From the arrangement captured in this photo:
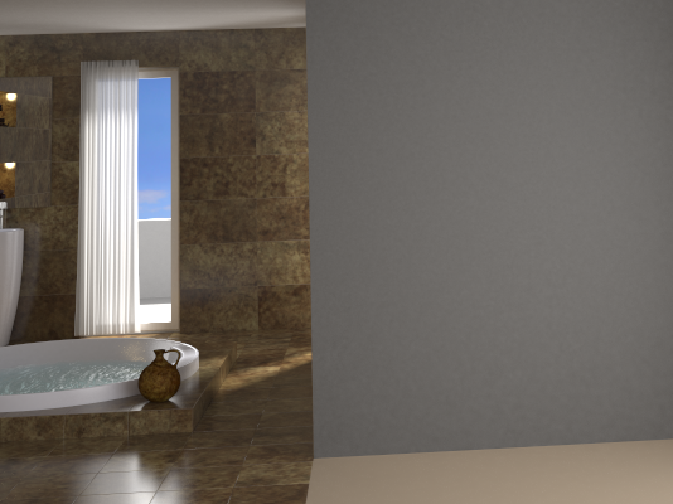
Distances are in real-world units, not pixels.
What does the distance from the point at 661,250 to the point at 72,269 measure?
215 inches

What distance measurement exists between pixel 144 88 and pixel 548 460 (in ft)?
67.1

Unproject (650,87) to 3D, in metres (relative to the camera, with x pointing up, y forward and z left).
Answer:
(0.81, 5.42, -1.60)

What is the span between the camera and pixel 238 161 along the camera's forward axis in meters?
9.33

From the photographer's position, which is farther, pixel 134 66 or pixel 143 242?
pixel 143 242

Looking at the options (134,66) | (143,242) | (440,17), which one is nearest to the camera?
(440,17)

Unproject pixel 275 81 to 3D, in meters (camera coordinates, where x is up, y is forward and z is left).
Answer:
(1.43, 9.26, 0.53)

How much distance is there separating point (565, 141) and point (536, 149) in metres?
0.15

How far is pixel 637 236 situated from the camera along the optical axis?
5492mm

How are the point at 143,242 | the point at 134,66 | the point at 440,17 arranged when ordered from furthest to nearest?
the point at 143,242 > the point at 134,66 > the point at 440,17

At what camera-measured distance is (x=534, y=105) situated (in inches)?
214

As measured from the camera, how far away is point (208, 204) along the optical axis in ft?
30.7

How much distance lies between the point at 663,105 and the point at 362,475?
7.52 feet

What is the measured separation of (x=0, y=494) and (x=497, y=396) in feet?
7.53

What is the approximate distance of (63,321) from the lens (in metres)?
9.48

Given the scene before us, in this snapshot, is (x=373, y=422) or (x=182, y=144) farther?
(x=182, y=144)

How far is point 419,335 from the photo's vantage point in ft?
18.3

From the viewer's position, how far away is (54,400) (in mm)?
6429

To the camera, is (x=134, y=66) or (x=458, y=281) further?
(x=134, y=66)

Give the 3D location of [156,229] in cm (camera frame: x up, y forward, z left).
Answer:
(26, 1200, 189)

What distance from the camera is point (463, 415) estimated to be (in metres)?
5.60

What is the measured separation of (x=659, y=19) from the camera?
17.7 feet

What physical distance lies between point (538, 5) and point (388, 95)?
90 cm
